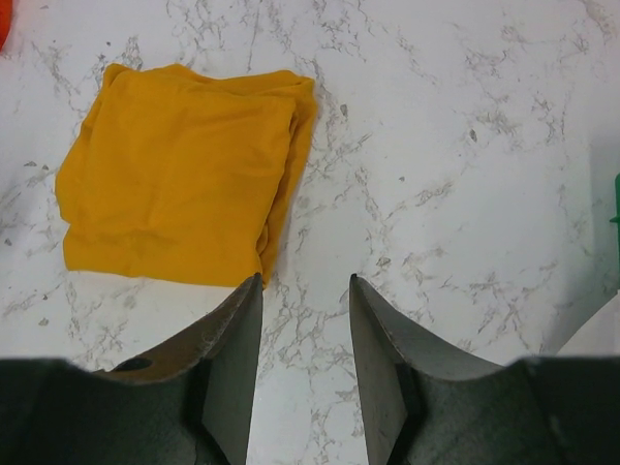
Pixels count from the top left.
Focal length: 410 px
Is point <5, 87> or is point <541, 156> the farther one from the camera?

point <5, 87>

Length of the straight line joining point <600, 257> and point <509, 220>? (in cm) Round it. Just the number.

8

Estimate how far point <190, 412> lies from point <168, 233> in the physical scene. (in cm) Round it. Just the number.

33

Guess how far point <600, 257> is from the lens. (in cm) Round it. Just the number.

34

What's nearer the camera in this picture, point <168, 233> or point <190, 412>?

point <190, 412>

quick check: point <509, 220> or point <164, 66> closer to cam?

point <509, 220>

